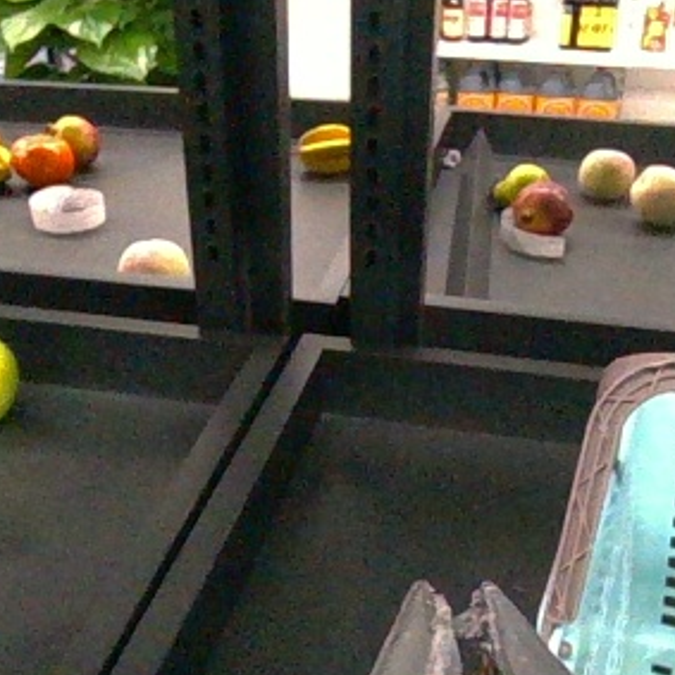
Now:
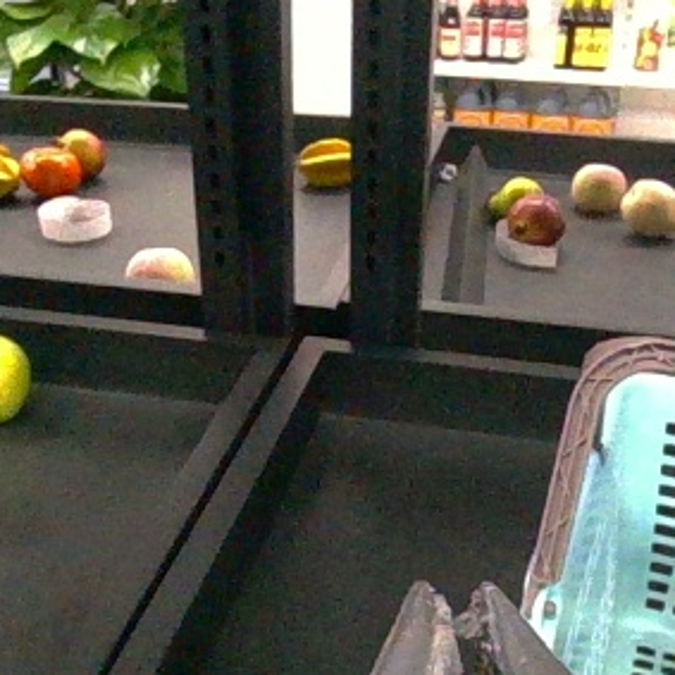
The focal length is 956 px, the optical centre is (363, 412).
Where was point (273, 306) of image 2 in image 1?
[270, 302]
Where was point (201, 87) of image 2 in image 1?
[192, 73]
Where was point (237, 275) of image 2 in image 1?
[231, 270]
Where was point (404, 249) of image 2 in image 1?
[406, 242]
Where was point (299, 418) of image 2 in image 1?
[297, 421]
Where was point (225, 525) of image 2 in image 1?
[219, 539]
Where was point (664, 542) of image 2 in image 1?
out of view
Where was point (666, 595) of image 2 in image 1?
out of view
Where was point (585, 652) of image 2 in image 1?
out of view
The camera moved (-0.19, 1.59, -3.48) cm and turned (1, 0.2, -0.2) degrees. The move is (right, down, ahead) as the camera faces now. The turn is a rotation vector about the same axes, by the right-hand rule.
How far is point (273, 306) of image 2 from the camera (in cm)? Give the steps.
Same point in image 1: (270, 302)
Lens distortion: small
Without the rotation = (270, 302) rotated by (-1, -0.2, 0.2) degrees = (267, 319)
Parallax in y = 319 - 306 = 13 px
Pixels from centre = 319 - 412 = -93 px
Depth = (focal length * move down - pixels from centre * move ahead) / parallax = (956 * 1.59 - (-93) * (-3.48)) / 13 = (1520.04 - 323.64) / 13 = 1196.4 / 13 = 92.0 cm
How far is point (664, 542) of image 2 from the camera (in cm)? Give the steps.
Same point in image 1: out of view, so can't triangulate
Estimated depth ≈ 62.8 cm
